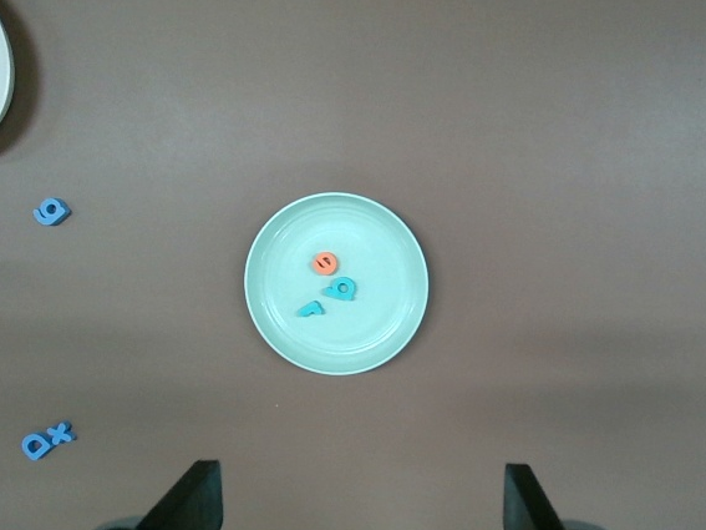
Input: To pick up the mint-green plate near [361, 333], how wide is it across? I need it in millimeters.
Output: About 199 mm, judging by the image.
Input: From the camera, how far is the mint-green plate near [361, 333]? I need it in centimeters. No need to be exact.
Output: About 55 cm.
